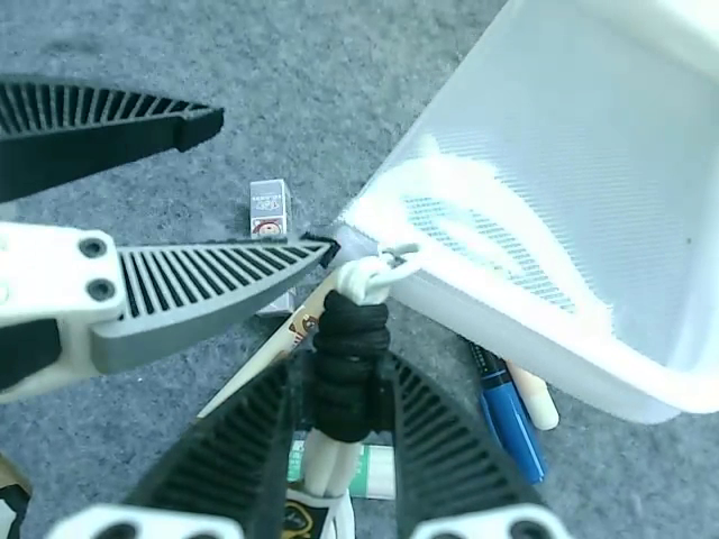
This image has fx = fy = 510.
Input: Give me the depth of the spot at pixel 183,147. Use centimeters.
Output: 16.1
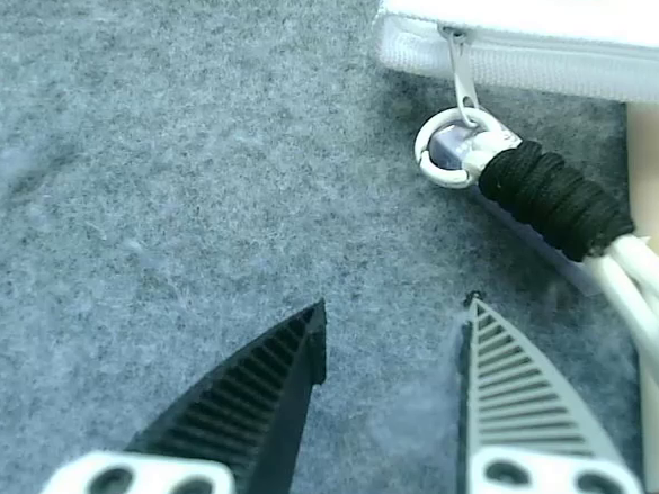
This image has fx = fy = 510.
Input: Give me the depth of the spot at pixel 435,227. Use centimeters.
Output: 14.8
